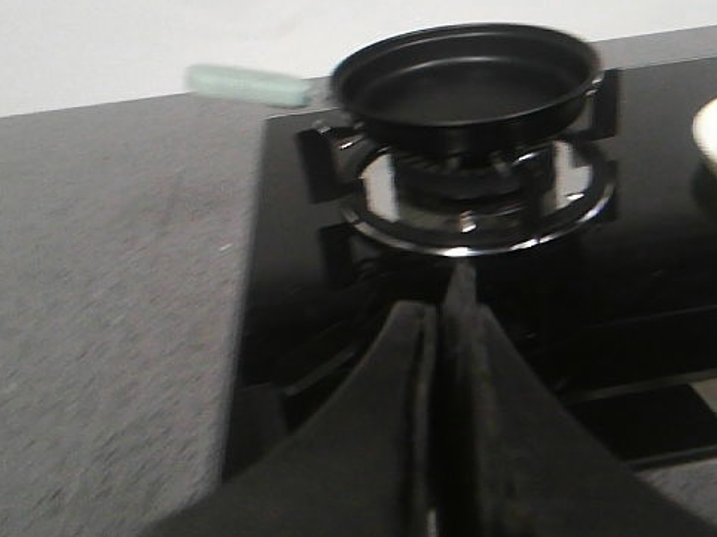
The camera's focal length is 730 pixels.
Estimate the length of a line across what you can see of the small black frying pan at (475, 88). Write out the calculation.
True span ≈ 15.4 cm
Edges: (333, 90), (592, 90)
Span in pixels = 592 − 333 = 259 px
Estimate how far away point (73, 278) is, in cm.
43.8
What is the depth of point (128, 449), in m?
0.317
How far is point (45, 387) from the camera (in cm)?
35.6
